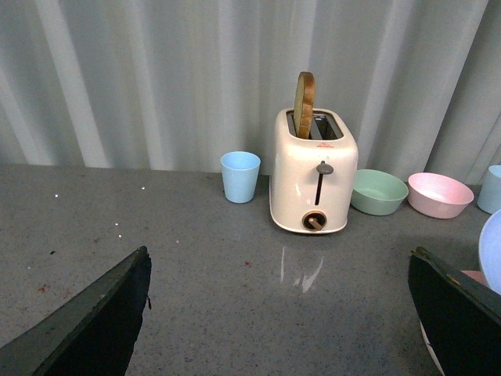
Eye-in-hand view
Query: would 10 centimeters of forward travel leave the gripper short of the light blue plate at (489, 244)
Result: Yes.
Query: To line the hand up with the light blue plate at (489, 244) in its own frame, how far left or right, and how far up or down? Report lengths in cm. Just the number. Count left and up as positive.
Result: [-26.2, -15.6]
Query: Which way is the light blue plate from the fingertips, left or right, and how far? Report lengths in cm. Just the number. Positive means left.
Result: -26.2
